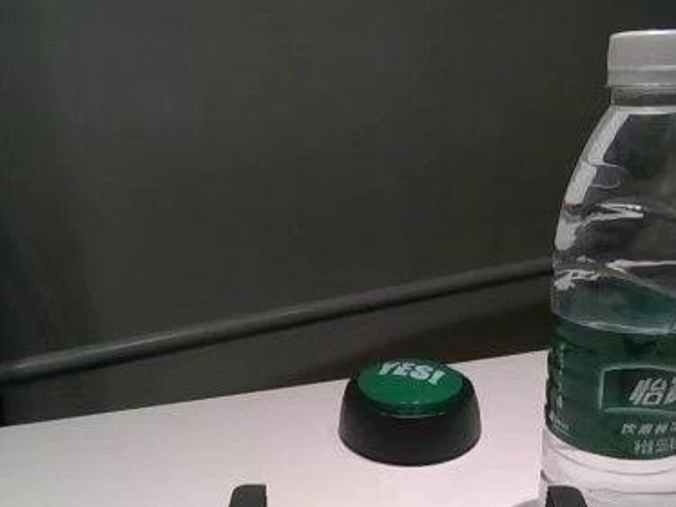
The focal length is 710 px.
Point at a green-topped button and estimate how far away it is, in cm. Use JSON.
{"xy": [408, 413], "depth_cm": 39.3}
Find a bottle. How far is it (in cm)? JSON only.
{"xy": [638, 229], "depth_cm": 26.7}
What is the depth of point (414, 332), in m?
1.008
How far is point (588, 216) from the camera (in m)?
0.275
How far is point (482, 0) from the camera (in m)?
0.913
